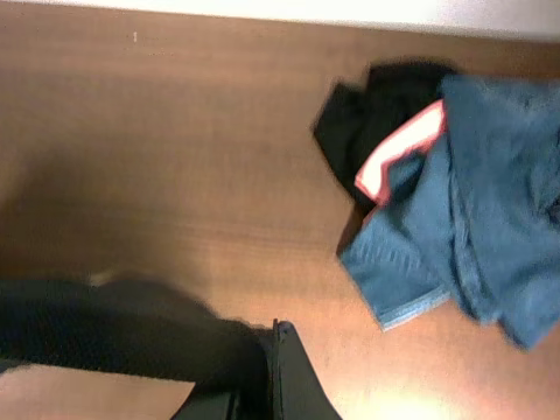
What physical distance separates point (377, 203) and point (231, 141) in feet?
0.766

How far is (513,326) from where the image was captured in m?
0.505

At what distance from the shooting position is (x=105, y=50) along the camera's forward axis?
0.610 metres

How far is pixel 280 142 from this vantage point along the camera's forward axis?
586 mm

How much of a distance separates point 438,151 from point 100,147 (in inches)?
18.85

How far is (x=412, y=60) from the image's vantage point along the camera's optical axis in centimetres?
66.3

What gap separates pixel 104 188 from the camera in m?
0.533

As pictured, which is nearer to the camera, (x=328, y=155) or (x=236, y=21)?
(x=328, y=155)

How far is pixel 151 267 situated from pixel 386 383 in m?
0.341

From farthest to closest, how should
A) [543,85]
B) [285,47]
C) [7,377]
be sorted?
[285,47] > [543,85] > [7,377]

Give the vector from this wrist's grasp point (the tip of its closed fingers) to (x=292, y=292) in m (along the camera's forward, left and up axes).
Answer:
(0.420, -0.024, -0.076)

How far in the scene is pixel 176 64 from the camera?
0.615 metres

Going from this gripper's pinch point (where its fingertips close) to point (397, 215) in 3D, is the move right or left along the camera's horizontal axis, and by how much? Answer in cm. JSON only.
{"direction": "right", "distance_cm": 15.9}

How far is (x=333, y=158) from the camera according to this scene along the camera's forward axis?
0.570m

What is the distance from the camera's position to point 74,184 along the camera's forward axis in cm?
53.0

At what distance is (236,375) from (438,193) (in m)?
0.476

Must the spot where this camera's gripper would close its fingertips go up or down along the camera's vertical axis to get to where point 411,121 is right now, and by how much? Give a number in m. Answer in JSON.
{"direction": "up", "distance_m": 0.155}

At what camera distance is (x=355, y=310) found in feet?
1.691

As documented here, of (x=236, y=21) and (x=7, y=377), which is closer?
(x=7, y=377)

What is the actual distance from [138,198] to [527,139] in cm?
53.8

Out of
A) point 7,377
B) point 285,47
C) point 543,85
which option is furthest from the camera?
point 285,47

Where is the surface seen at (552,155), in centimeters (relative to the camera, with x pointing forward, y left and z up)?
(52.3, -35.4, 7.1)

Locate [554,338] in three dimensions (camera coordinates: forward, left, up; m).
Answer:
(0.533, -0.363, -0.171)

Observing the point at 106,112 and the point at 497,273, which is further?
the point at 106,112

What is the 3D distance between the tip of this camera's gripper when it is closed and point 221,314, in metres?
0.419

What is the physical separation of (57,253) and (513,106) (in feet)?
2.115

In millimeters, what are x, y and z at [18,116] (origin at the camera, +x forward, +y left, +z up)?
(557, 411, 148)
